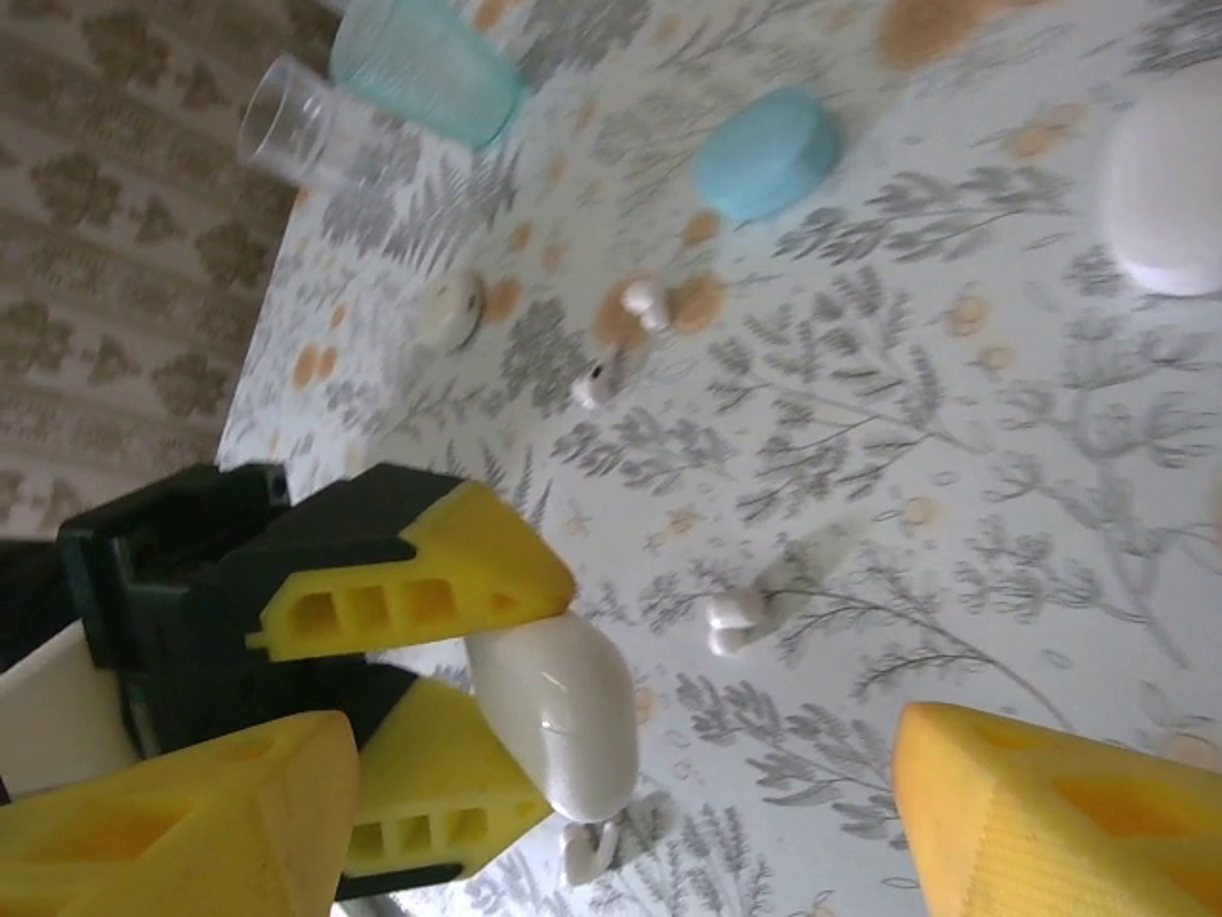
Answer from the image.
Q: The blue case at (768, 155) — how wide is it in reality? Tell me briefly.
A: Maybe 5.8 cm.
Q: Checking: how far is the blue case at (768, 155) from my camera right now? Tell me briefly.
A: 29.0 cm from the camera.
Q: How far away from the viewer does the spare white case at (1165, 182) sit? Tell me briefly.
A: It's about 19.3 cm away.
